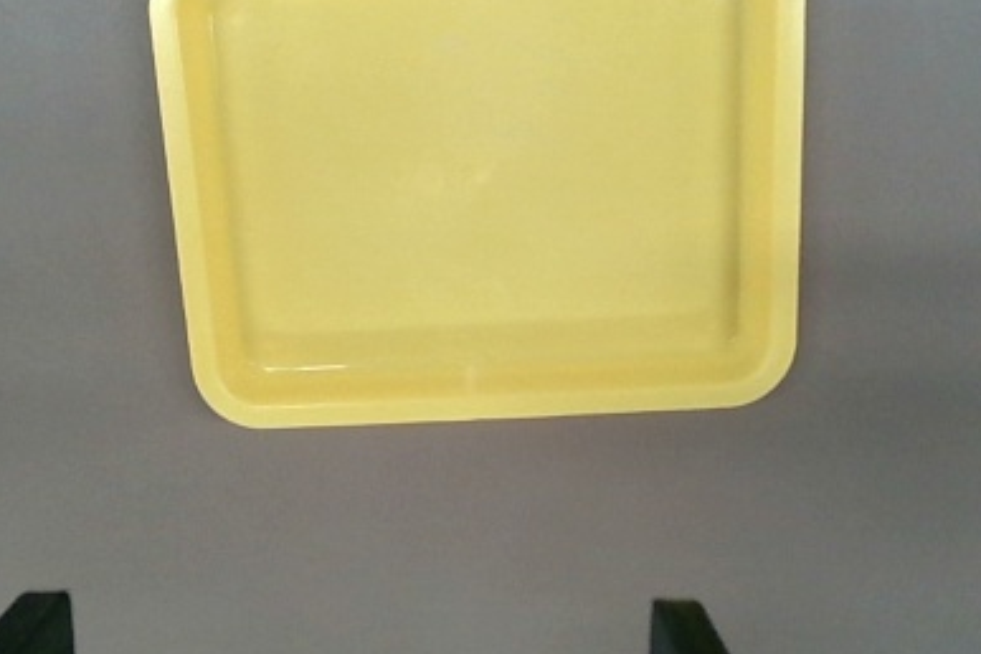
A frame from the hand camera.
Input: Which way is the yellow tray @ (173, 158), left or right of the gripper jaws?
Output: Left.
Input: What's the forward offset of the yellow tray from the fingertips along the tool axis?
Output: 37.3 cm.
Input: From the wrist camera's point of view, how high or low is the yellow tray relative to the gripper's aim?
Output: Up: 7.3 cm.
